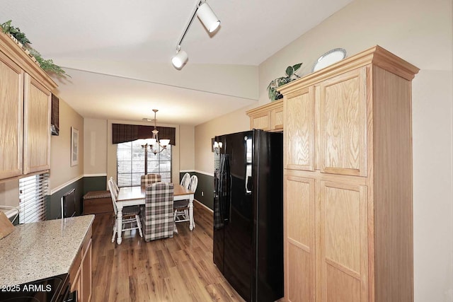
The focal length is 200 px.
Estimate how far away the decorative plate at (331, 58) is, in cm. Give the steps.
Opposite edges: (313, 67), (346, 52)
Actual span ≈ 35.2 cm
Apparent span = √((346 - 313)² + (67 - 52)²) = 36 px
Distance from the camera = focal length × actual span / apparent span = 200 × 35.2 / 36 = 195.6 cm
